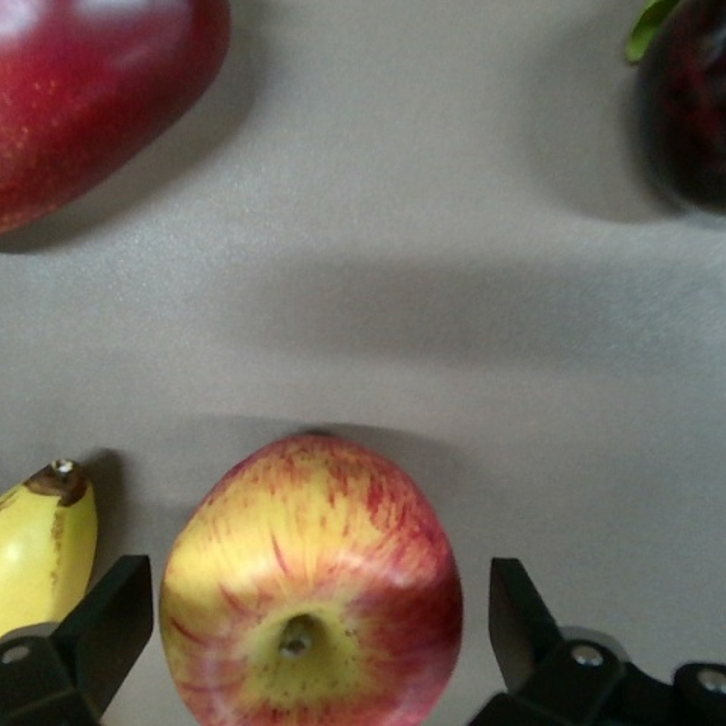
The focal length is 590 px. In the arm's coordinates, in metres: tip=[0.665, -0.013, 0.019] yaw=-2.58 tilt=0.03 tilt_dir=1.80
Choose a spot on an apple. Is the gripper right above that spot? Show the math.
Apple: at (309, 589)
Going straight down, the gripper lands at: (320, 591)
Error right in the picture ≈ 0.001 m
Error up in the picture ≈ 0.023 m
Picture right, in the arm's axes = (cos(yaw), sin(yaw)) = (cos(-2.58), sin(-2.58)) = (-0.846, -0.533)
Picture up, in the arm's axes = (-sin(yaw), cos(yaw)) = (0.533, -0.846)
Move = error right * picture right + error up * picture up = 0.001 * (-0.846, -0.533) + 0.023 * (0.533, -0.846) = (0.011, -0.020) m
Target = tip + move = (0.665, -0.013) + (0.011, -0.020) = (0.676, -0.033) m
Length of the move = sqrt(0.011^2 + (-0.020)^2) = 0.023 m
Lined up (within 0.02 m)? 0.023 >= 0.02, so no
